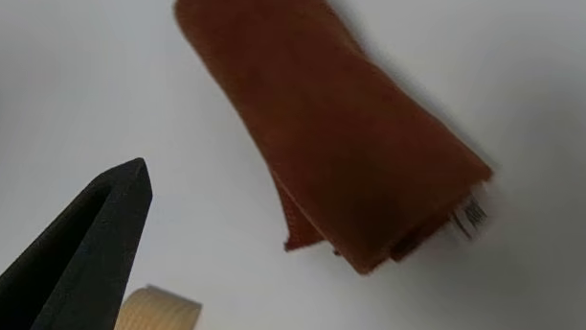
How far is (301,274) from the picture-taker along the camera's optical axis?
1.001 ft

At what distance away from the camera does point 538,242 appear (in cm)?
29.8

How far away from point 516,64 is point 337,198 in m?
0.138

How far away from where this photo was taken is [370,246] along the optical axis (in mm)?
266

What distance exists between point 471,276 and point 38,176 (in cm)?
23.1

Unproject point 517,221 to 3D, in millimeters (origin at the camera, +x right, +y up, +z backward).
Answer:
(112, -28, -303)

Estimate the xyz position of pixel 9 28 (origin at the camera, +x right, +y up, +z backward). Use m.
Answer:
(-0.164, 0.079, -0.381)

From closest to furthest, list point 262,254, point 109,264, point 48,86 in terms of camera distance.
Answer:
point 109,264 → point 262,254 → point 48,86

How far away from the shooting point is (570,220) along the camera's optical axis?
0.984 feet

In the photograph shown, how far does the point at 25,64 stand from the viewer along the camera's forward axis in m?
0.370

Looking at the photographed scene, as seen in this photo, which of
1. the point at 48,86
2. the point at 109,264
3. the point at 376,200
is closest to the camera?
the point at 109,264

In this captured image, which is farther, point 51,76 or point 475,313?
point 51,76

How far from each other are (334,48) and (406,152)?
62 millimetres

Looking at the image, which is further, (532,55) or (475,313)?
(532,55)

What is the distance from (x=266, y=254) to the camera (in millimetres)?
311

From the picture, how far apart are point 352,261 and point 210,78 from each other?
0.465 ft

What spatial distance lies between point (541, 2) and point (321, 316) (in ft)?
0.705

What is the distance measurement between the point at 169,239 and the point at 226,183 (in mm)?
40

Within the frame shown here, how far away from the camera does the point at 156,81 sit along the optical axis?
357 mm

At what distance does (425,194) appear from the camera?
0.261m

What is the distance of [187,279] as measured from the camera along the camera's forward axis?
0.311 metres

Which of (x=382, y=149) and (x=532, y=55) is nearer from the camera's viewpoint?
(x=382, y=149)

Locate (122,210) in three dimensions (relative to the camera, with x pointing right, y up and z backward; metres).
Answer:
(-0.030, -0.008, -0.113)
